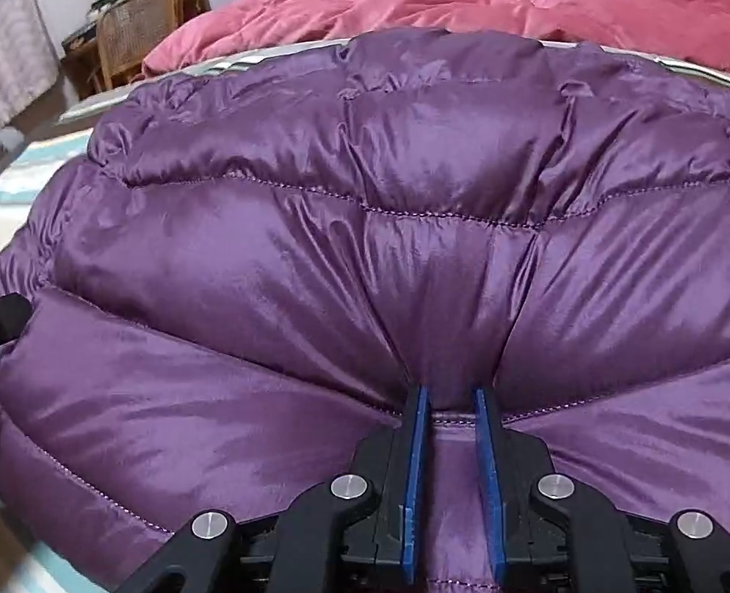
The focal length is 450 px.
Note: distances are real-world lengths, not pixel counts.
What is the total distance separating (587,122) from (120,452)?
0.185m

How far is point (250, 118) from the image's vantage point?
0.175 meters

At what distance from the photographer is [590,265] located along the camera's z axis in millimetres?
115

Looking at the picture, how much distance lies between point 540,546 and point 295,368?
0.281ft

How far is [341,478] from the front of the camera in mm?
82

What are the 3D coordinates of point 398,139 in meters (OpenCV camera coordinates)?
(0.010, -0.052, 0.145)

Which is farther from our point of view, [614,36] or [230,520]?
[614,36]

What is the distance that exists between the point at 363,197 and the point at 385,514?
100 millimetres

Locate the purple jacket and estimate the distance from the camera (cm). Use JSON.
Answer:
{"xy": [452, 271], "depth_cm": 12.6}

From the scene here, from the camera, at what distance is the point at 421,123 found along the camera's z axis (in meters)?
0.146

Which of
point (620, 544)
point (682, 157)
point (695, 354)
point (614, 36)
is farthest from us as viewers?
point (614, 36)

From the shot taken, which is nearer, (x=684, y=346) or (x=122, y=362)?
(x=684, y=346)

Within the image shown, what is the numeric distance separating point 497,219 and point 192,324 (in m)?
0.103

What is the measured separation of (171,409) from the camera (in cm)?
12.0

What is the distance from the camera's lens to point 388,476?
86mm

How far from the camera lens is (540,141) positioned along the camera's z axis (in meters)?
0.134

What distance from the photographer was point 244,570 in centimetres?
6.7

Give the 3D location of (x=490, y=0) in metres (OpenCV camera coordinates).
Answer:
(0.164, -0.436, 0.541)
